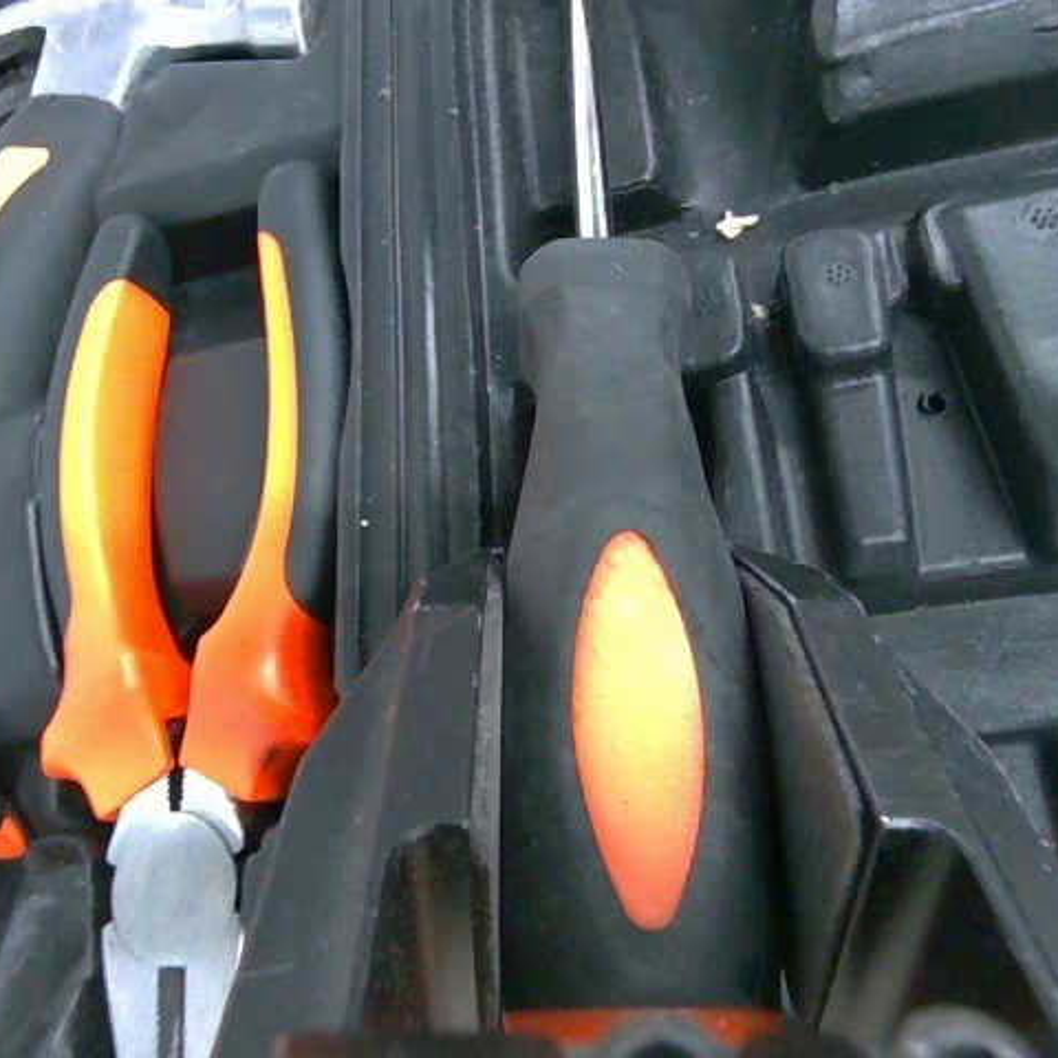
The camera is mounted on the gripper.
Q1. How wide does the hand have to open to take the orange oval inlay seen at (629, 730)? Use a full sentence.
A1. The width across the orange oval inlay seen at (629, 730) works out to 1.1 cm.

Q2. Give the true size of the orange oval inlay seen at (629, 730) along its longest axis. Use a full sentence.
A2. Based on the photo, the length of the orange oval inlay seen at (629, 730) is estimated at 3.3 cm.

